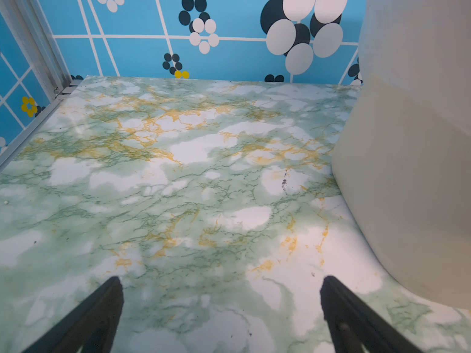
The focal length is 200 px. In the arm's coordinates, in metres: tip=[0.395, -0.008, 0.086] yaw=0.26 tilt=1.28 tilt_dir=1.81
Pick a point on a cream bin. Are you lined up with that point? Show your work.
Cream bin: pixel (421, 158)
Spot straight below the gripper: (211, 326)
Offset right in the picture ≈ 0.131 m
Offset up in the picture ≈ 0.068 m
Picture right, in the arm's axes = (cos(yaw), sin(yaw)) = (cos(0.26), sin(0.26)) = (0.966, 0.257)
Picture up, in the arm's axes = (-sin(yaw), cos(yaw)) = (-0.257, 0.966)
Move = offset right · picture right + offset up · picture up = 0.131 · (0.966, 0.257) + 0.068 · (-0.257, 0.966) = (0.109, 0.099) m
New position = tip + move = (0.395, -0.008) + (0.109, 0.099) = (0.504, 0.091) m
Distance to move = √(0.109² + 0.099²) = 0.147 m
Lined up (within 0.02 m)? 0.147 ≥ 0.02, so no
